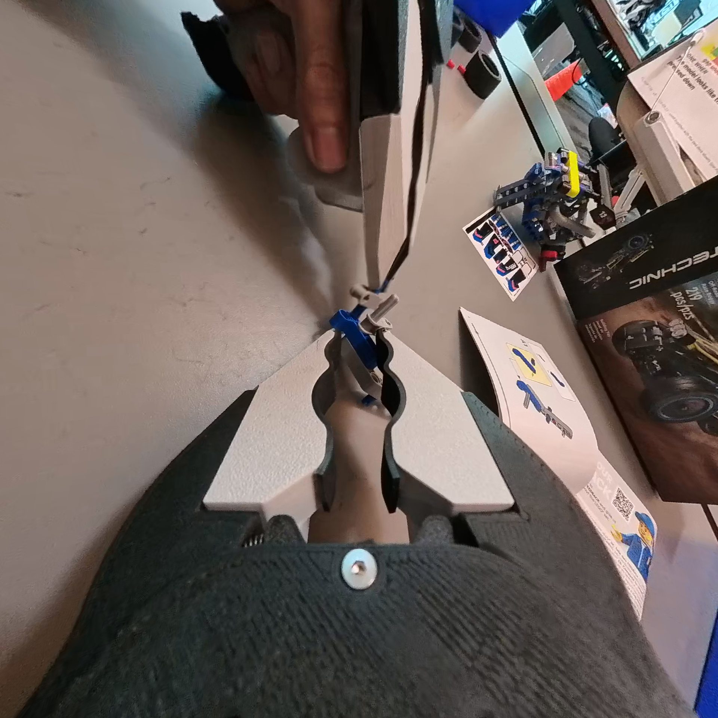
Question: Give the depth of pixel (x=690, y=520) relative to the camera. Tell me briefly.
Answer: The camera sees pixel (x=690, y=520) at a depth of 12.6 inches.

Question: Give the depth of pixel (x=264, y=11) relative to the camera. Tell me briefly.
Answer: The camera sees pixel (x=264, y=11) at a depth of 5.3 inches.

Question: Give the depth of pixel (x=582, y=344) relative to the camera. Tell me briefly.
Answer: The camera sees pixel (x=582, y=344) at a depth of 12.4 inches.

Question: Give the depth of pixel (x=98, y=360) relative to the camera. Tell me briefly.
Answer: The camera sees pixel (x=98, y=360) at a depth of 4.3 inches.

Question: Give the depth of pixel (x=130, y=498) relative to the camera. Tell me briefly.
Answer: The camera sees pixel (x=130, y=498) at a depth of 4.0 inches.

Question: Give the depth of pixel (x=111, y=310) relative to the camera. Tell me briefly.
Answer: The camera sees pixel (x=111, y=310) at a depth of 4.5 inches.

